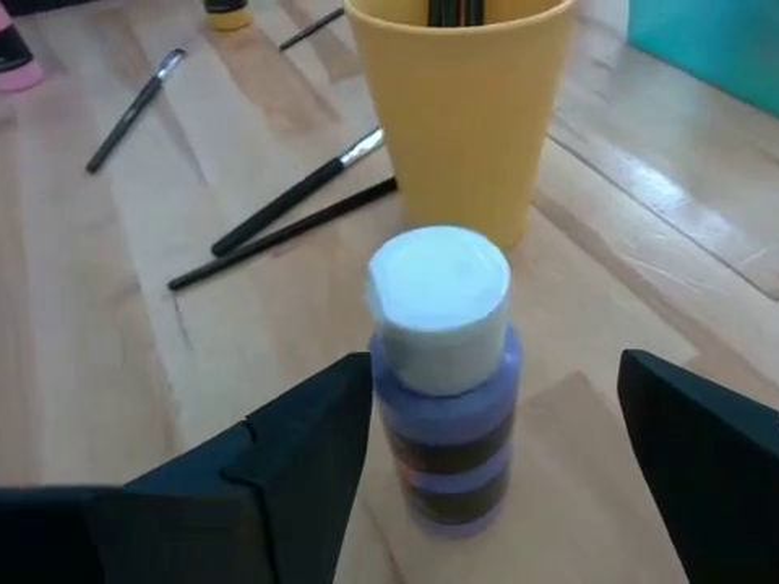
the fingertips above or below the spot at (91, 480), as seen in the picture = Above
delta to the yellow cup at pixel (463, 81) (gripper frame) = 1 centimetre to the left, 6 centimetres up, 9 centimetres forward
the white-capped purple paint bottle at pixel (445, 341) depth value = 9 centimetres
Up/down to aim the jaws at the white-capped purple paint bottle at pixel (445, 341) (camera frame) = Up
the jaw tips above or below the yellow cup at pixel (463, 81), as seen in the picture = Below
